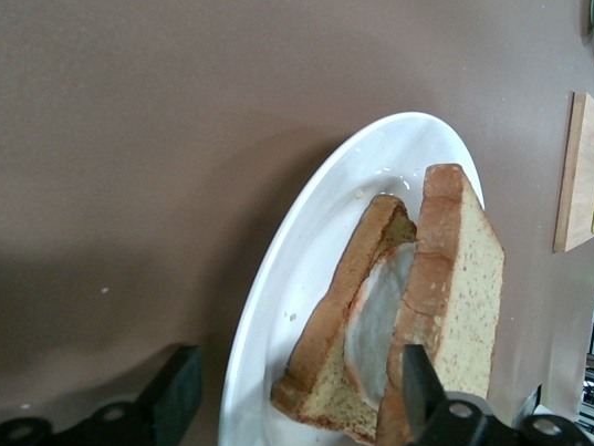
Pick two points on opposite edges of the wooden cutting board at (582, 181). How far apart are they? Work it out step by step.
Physical size ~ 23.1 cm
Opposite edges: (574, 247), (593, 101)
Size in pixels = sqrt((593 - 574)**2 + (247 - 101)**2) = 147 px
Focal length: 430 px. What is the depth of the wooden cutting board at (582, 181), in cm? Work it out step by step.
Depth = focal length * physical size / size in pixels = 430 * 23.1 / 147 = 67.6 cm
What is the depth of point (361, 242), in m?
0.21
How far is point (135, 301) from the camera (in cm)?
13.9
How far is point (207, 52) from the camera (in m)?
0.15
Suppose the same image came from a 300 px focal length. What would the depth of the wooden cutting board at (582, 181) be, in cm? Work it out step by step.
Depth = focal length * physical size / size in pixels = 300 * 23.1 / 147 = 47.1 cm
